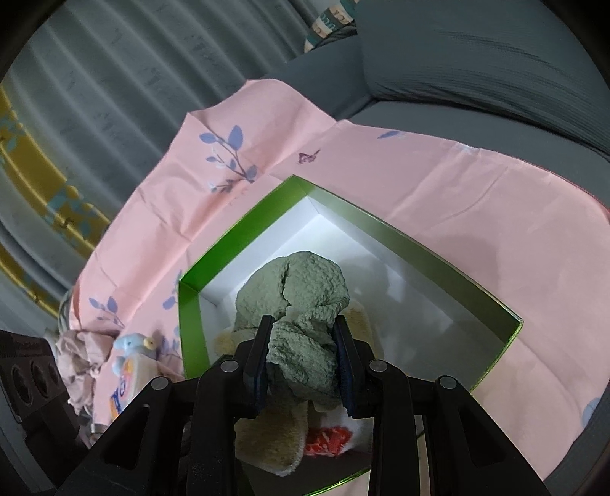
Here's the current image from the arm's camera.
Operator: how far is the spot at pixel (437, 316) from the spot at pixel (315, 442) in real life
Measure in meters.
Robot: 0.132
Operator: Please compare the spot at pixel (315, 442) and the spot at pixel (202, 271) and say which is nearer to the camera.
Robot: spot at pixel (315, 442)
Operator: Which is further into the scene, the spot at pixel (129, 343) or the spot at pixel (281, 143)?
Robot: spot at pixel (281, 143)
